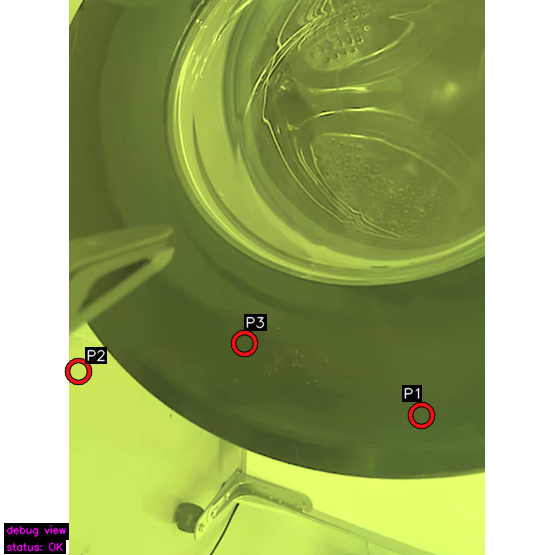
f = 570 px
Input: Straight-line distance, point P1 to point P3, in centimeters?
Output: Approx. 10.1 centimeters
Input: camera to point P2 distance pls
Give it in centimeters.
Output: Approx. 100.3 centimeters
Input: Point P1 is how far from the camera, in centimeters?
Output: Approx. 32.0 centimeters
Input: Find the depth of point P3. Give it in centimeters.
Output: Approx. 35.6 centimeters
